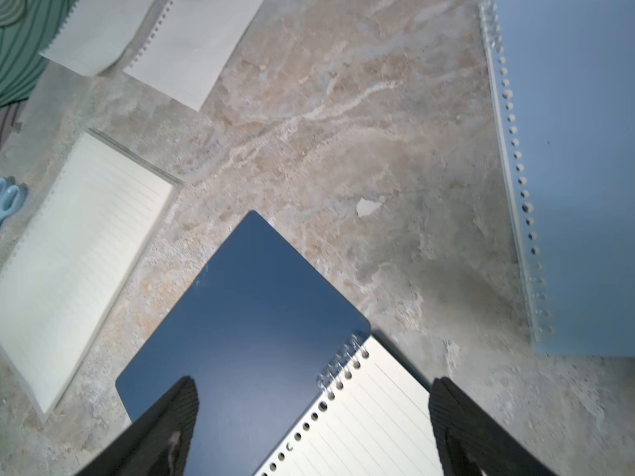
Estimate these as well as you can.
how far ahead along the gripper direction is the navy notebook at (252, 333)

11.3 centimetres

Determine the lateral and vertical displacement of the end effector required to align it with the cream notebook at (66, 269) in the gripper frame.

left 27.9 centimetres, down 8.2 centimetres

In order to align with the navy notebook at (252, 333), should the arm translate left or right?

left

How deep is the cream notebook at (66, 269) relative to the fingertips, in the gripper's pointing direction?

20.2 centimetres

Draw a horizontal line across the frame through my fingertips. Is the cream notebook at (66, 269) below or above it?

above

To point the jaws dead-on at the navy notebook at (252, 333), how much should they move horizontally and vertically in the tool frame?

left 4.7 centimetres, down 8.4 centimetres

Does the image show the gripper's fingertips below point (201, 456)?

no

